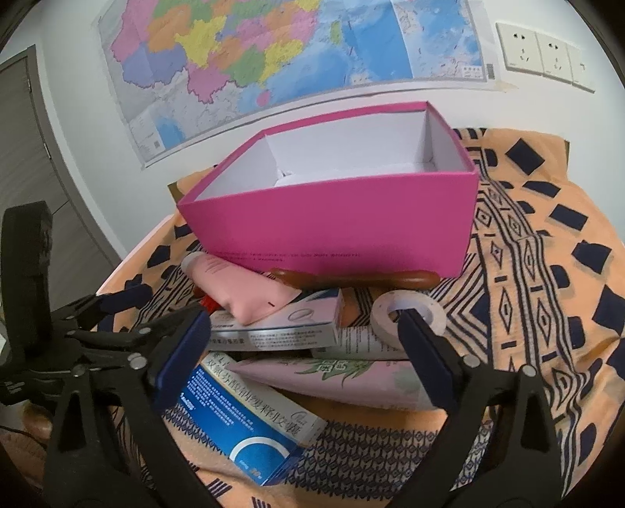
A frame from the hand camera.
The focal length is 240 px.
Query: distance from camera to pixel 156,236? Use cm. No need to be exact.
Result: 47 centimeters
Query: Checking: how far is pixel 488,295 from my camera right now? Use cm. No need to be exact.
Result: 16 centimeters
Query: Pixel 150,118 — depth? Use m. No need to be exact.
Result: 0.51 meters
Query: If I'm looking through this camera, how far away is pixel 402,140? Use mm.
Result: 333 millimeters
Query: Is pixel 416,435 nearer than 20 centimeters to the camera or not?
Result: Yep
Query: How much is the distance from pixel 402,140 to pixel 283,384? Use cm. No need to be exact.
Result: 37 centimeters
